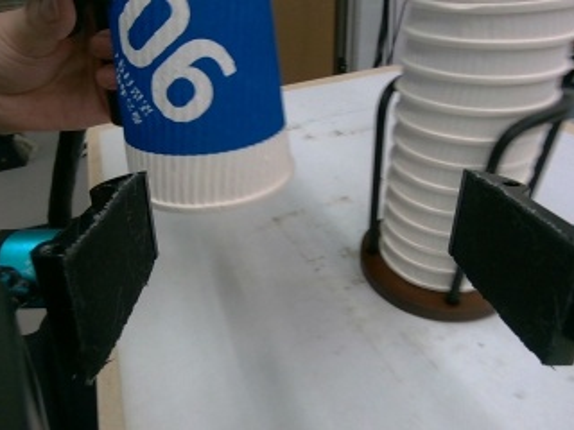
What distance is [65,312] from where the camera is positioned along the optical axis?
6.6 centimetres

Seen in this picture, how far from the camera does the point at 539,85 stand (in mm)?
179

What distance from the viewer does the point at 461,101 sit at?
185mm

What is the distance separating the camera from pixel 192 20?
124 millimetres

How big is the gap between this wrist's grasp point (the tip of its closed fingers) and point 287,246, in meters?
0.200

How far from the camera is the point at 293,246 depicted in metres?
0.311

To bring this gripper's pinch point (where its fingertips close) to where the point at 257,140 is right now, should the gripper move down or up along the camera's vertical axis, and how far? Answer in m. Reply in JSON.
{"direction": "up", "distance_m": 0.035}

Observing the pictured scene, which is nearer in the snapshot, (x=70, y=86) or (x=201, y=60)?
(x=201, y=60)

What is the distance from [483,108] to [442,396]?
5.78 inches

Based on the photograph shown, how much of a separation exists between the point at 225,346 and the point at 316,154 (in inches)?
10.28

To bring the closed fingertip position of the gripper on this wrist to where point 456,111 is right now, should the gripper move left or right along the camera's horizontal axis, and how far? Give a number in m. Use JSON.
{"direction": "right", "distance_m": 0.076}

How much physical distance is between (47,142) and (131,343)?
2.250m

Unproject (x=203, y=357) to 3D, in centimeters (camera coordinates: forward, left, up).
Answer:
(23.1, 5.0, -8.5)

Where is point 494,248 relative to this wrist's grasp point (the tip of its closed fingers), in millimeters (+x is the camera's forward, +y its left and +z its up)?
(-22, -43, -1)

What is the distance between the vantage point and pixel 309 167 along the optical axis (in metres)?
0.416

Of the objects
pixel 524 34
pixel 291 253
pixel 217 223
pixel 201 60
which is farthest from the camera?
pixel 217 223

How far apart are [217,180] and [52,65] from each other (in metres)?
0.146

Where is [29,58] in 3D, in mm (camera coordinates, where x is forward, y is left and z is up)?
(207, 141, 86)

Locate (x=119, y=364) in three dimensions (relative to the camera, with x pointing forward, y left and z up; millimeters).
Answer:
(229, 100, -90)

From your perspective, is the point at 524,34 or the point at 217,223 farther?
the point at 217,223

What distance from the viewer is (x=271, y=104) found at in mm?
148

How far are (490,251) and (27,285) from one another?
3.89 inches

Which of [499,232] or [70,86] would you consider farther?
[70,86]

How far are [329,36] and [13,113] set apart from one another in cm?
207.2

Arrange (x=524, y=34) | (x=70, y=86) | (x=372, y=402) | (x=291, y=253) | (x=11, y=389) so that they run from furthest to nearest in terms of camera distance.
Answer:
1. (x=291, y=253)
2. (x=70, y=86)
3. (x=372, y=402)
4. (x=524, y=34)
5. (x=11, y=389)

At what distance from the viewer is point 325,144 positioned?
462 millimetres

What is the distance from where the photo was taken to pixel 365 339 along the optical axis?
237mm
